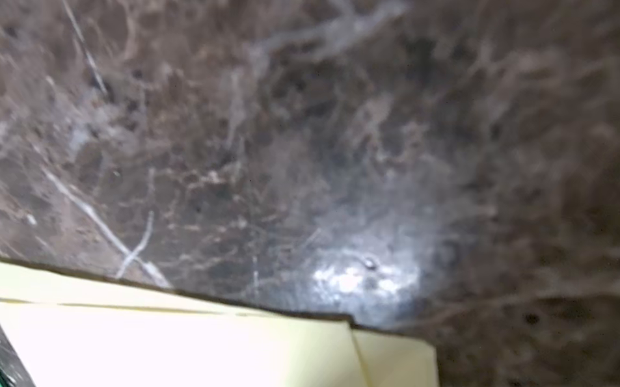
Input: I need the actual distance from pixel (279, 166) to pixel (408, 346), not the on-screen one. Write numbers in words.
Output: four centimetres
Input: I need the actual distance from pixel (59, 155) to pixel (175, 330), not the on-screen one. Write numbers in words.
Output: five centimetres
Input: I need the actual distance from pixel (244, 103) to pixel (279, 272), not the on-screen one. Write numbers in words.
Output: three centimetres
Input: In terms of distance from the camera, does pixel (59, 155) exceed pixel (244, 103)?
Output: yes
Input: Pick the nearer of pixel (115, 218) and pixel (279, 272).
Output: pixel (279, 272)
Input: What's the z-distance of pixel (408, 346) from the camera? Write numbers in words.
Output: eight centimetres
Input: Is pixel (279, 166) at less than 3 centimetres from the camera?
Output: no
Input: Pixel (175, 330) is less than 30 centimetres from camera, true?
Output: yes
